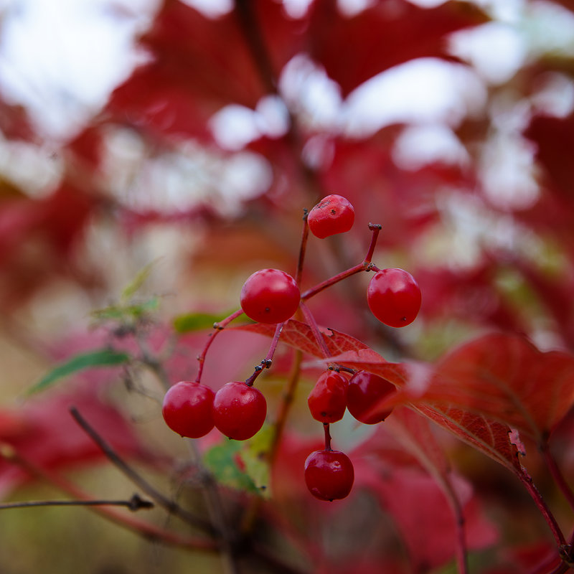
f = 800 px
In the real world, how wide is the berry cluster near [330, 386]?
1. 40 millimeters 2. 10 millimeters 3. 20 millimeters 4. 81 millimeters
1. 40 millimeters

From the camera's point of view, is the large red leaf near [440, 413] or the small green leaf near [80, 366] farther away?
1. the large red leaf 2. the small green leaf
2. the small green leaf

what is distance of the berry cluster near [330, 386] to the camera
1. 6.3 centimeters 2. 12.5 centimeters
2. 12.5 centimeters

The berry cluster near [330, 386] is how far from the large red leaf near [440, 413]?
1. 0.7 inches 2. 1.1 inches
1. 0.7 inches

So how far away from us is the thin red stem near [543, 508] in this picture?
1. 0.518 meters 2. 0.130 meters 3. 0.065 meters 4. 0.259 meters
2. 0.130 meters

